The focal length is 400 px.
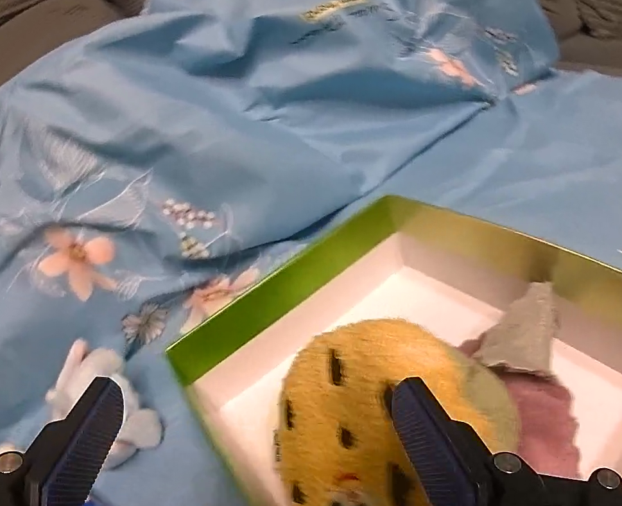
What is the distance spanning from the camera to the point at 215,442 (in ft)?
0.56

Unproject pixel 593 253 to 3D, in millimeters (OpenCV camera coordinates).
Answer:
(225, -3, 254)

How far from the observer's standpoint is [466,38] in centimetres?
52.3

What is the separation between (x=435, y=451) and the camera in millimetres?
82

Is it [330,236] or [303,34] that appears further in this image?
[303,34]

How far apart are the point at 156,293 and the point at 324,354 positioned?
27.8cm

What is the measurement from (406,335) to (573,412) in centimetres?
13.8

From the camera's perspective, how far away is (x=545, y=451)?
0.13 metres

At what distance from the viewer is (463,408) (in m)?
0.12

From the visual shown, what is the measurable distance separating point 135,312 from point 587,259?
395mm

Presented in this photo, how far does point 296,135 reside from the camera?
473 mm

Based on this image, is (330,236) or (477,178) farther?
(477,178)

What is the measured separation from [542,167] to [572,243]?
5.03 inches

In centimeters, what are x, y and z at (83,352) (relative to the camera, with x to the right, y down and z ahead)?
(-18.3, 8.1, 27.5)

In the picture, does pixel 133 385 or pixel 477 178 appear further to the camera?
pixel 477 178

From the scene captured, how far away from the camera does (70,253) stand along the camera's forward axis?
356 millimetres

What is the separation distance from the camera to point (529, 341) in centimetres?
17.8

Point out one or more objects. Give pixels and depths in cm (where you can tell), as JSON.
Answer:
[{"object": "plush toy", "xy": [397, 444]}, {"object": "box", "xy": [506, 226]}, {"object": "small stuffed animal", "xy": [99, 365], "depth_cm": 27.1}]
